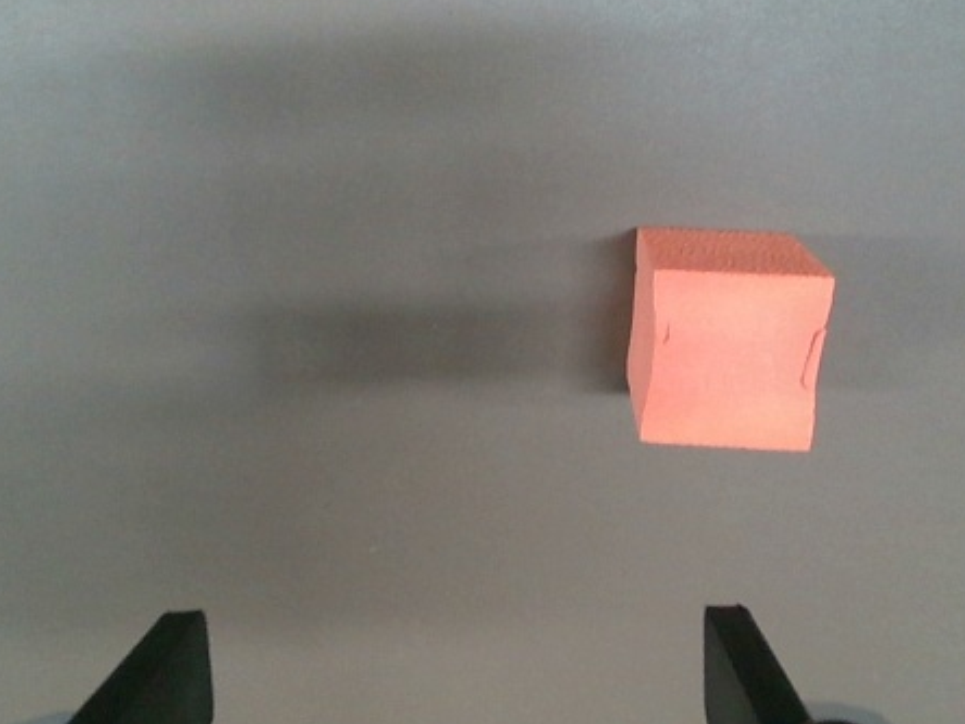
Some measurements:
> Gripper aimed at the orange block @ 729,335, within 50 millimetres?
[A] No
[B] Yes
A
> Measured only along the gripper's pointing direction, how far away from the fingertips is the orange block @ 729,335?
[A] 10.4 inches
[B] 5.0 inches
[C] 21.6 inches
B
